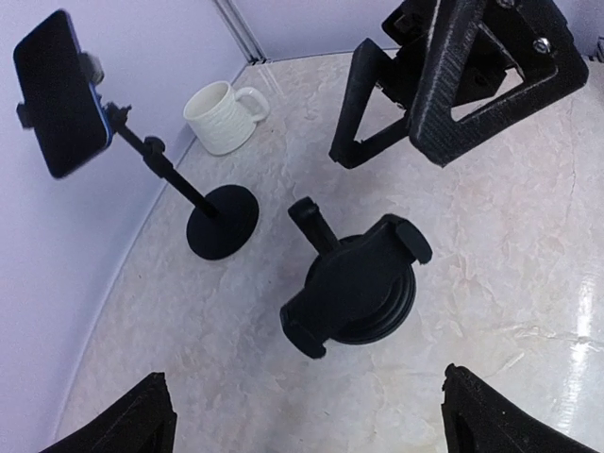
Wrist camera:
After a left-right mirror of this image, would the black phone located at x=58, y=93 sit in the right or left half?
right
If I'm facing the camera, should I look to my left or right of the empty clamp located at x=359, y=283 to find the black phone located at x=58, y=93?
right
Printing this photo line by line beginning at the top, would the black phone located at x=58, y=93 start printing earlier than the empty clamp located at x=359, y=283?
yes
